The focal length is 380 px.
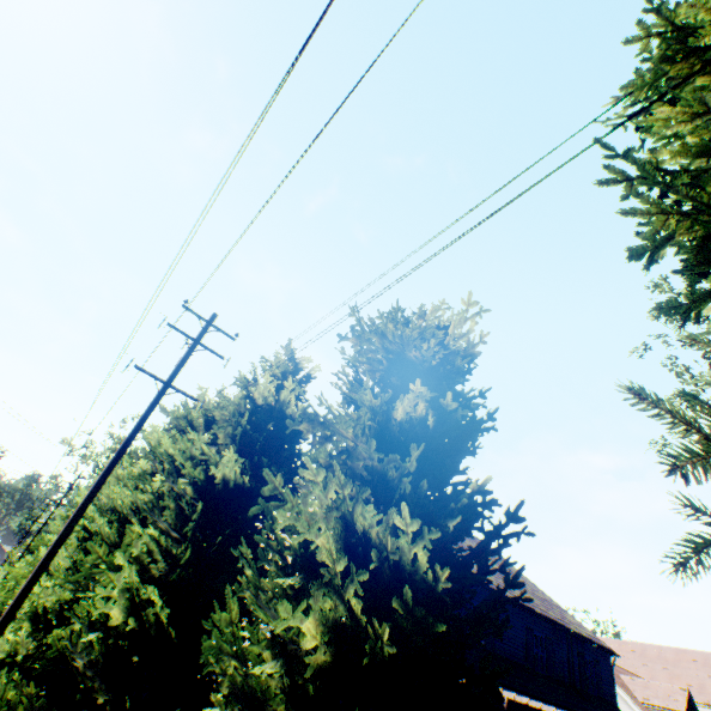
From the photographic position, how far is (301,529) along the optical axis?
3.53 m

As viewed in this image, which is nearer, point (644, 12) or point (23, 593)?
point (644, 12)

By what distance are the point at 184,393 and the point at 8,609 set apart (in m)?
5.75

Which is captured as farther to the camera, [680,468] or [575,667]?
[575,667]

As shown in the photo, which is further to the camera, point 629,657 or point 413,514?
point 629,657

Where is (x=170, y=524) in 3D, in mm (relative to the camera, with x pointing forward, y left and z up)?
(8229, 3897, -3578)

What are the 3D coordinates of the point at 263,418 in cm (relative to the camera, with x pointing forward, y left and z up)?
(943, 223, -154)

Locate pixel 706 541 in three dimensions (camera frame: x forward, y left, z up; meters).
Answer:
(1.40, -1.29, -0.69)

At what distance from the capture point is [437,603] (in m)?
3.34

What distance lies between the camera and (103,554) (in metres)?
7.92

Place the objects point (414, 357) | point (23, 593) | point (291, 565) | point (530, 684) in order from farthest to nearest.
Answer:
point (530, 684), point (23, 593), point (414, 357), point (291, 565)

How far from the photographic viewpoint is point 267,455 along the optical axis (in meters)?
9.34

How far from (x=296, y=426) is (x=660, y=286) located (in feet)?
67.7

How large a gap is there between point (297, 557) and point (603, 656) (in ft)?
95.1

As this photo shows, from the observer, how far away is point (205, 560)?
8347 mm

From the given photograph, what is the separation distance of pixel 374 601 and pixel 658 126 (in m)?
5.68

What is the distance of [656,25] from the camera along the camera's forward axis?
194 inches

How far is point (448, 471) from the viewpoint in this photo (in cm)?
489

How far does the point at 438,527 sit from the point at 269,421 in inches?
265

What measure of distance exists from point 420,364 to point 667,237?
3.06 metres

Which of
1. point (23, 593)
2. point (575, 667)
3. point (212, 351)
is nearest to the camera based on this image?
point (23, 593)

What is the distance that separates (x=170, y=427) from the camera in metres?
19.7

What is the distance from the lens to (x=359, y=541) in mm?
3652
